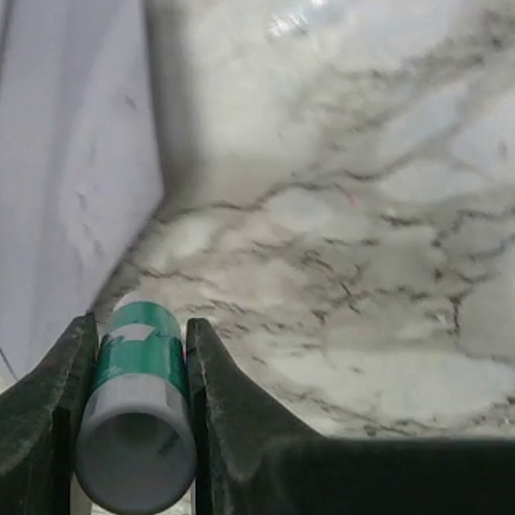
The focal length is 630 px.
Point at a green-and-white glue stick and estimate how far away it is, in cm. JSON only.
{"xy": [135, 456], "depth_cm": 10.4}
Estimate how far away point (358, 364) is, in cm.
20.5
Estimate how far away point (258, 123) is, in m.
0.20
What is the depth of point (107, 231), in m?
0.22
